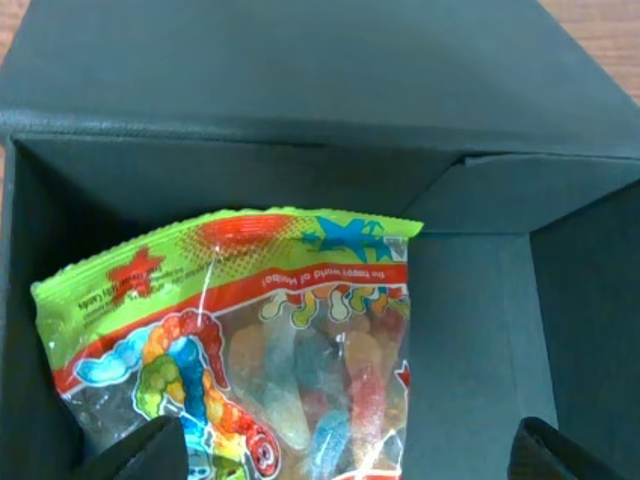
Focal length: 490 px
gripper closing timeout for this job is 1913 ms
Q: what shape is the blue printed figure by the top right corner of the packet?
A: a star
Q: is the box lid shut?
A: no, it's open
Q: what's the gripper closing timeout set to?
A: It's set to 1913 ms.
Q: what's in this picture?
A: A colourful bag of gummy candy sits in the left part of an open dark box on a wood-look surface, with dark gripper tips at the bottom edge.
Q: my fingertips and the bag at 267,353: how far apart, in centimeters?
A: 7.6
